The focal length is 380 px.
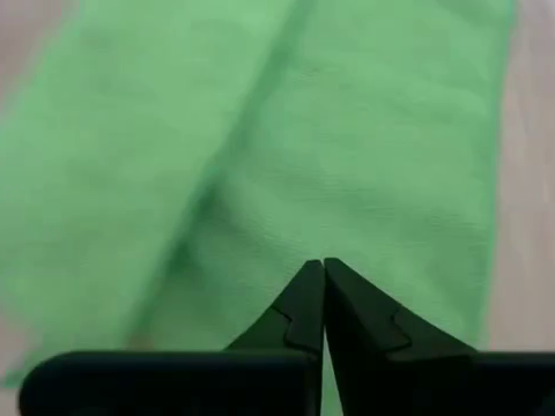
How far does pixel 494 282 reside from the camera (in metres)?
0.151

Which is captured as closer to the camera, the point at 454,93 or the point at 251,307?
the point at 251,307

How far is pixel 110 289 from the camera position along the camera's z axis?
0.459 ft

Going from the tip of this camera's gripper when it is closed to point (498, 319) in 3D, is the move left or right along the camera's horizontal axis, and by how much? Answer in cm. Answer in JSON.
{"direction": "right", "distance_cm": 7.6}

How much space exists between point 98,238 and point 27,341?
4.3 cm

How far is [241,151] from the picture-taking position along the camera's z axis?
16.1 centimetres

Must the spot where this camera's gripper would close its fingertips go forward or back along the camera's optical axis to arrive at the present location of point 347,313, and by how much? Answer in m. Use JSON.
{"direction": "back", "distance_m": 0.032}

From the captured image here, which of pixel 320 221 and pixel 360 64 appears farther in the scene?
pixel 360 64

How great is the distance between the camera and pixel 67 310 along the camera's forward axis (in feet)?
0.450

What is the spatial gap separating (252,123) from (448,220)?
0.308 feet

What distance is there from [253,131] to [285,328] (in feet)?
0.375

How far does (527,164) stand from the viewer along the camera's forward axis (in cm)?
16.8

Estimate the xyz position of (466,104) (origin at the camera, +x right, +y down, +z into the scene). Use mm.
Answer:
(90, -49, 176)

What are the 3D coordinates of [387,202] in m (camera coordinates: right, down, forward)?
(0.047, -0.002, 0.158)

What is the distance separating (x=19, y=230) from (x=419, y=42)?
0.197 metres

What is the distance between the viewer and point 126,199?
15.1cm

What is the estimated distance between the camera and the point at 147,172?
155mm

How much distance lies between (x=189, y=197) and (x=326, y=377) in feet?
0.282

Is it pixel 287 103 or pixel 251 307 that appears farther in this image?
pixel 287 103

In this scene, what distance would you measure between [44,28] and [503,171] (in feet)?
0.720

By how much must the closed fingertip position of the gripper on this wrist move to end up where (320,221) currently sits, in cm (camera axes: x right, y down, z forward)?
(0.5, -1.4, 4.5)

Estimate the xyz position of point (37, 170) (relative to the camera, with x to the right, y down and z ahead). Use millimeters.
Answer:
(-97, -15, 152)

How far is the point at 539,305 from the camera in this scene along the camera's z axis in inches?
5.85

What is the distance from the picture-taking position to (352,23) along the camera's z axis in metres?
0.185

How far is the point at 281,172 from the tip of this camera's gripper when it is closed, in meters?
0.062
